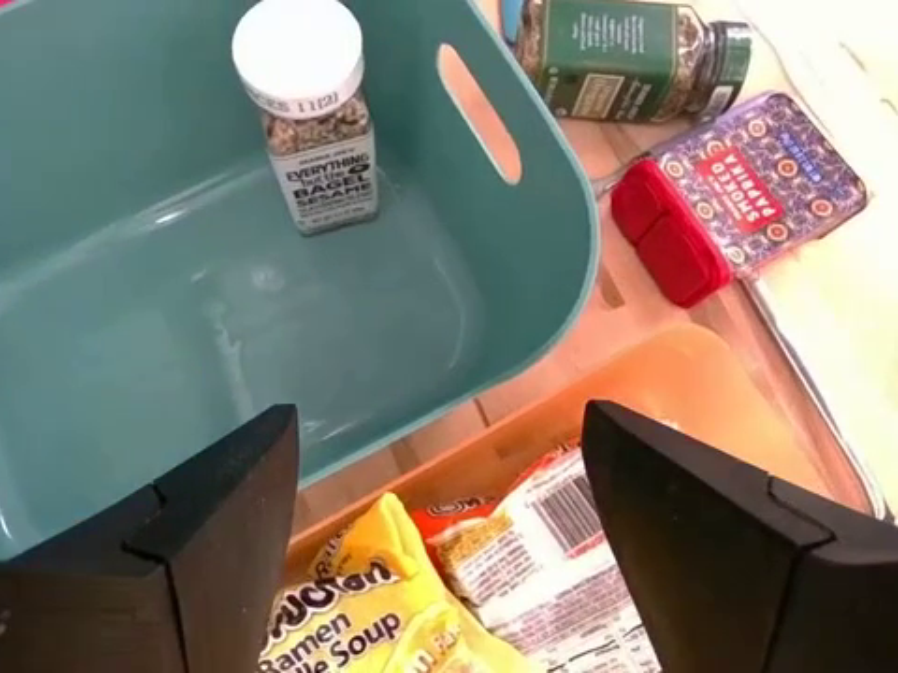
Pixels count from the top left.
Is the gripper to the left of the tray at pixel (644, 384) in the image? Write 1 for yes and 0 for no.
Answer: 1
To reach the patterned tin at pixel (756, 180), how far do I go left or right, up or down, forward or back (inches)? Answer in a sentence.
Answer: Head 5.7 inches right, 1.0 inches up and 6.9 inches forward.
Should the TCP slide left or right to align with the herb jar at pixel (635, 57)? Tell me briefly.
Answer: right
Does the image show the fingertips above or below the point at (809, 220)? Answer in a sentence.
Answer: The fingertips appear below the point at (809, 220) in the image.
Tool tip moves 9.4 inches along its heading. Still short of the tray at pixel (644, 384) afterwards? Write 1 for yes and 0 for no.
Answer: 0
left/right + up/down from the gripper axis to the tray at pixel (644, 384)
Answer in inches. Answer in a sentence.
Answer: The alignment correction needed for the tray at pixel (644, 384) in the gripper's own frame is 3.4 inches right and 1.9 inches down.
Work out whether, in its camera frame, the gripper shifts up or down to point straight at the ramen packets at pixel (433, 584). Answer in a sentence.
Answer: That's a move down.
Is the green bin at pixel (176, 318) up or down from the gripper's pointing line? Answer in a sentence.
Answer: To aim directly at the green bin at pixel (176, 318), the end effector must shift, in its own frame, down.
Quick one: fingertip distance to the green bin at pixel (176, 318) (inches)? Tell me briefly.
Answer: Something like 8.6 inches.
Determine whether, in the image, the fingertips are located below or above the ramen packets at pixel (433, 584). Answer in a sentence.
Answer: In the image, the fingertips are above the ramen packets at pixel (433, 584).
